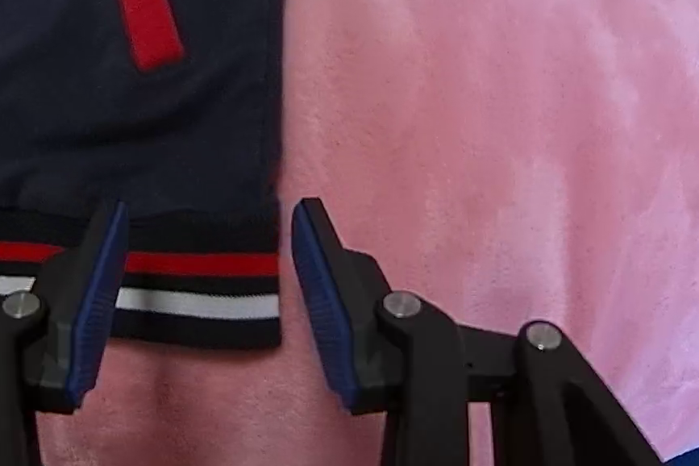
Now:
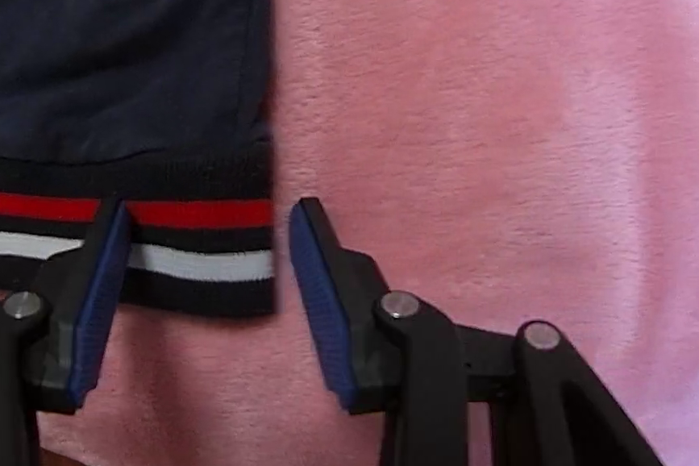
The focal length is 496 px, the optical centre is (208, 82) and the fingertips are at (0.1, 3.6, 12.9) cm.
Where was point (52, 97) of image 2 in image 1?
[87, 162]
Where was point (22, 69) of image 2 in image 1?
[55, 134]
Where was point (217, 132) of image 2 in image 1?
[239, 199]
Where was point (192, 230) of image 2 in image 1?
[212, 277]
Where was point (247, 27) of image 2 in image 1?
[264, 113]
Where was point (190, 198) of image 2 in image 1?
[212, 250]
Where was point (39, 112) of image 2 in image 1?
[75, 174]
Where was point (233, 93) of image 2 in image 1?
[253, 168]
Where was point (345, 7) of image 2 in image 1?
[341, 99]
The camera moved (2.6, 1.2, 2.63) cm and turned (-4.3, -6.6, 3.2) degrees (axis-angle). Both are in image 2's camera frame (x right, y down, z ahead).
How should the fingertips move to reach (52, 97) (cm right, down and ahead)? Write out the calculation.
Same point in image 1: (87, 162)
Lens distortion: small
Corrected for the turn = (87, 162) rotated by (4.3, 6.6, -3.2) degrees = (150, 128)
Parallax in x = 150 - 52 = 98 px
Pixels from centre = 150 - 208 = -58 px
Depth = (focal length · move right - pixels from centre · move ahead) / parallax = (496 · 2.6 - (-58) · 2.63) / 98 = (1289.6 - (-152.54)) / 98 = 1442.14 / 98 = 14.7 cm
Right of the camera ≈ -4.8 cm
Down from the camera ≈ 0.5 cm
From the fingertips = (right, down, depth) - fingertips = (-4.8, 0.5, 14.7) - (0.1, 3.6, 12.9) = (-4.9, -3.1, 1.8) cm
Between the fingers? no
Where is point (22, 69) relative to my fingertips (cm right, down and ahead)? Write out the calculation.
Same point in image 1: (55, 134)
Lens distortion: small
Corrected for the turn = (55, 134) rotated by (4.3, 6.6, -3.2) degrees = (118, 102)
Parallax in x = 118 - 22 = 96 px
Pixels from centre = 118 - 208 = -90 px
Depth = (focal length · move right - pixels from centre · move ahead) / parallax = (496 · 2.6 - (-90) · 2.63) / 96 = (1289.6 - (-236.7)) / 96 = 1526.3 / 96 = 15.9 cm
Right of the camera ≈ -6.3 cm
Down from the camera ≈ -0.4 cm
From the fingertips = (right, down, depth) - fingertips = (-6.3, -0.4, 15.9) - (0.1, 3.6, 12.9) = (-6.4, -4.0, 3.0) cm
Between the fingers? no
